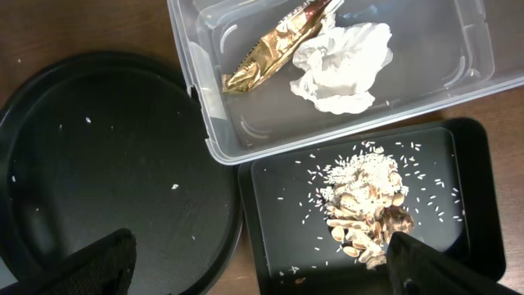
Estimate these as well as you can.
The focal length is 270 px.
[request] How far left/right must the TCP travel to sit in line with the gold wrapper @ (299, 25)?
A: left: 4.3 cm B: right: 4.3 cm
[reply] B
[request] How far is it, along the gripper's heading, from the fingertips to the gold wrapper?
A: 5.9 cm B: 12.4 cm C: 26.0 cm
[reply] C
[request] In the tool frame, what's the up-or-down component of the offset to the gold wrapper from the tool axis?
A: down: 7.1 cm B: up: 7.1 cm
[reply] B
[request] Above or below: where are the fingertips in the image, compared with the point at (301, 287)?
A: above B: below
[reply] A
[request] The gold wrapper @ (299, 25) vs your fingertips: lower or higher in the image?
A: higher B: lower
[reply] A
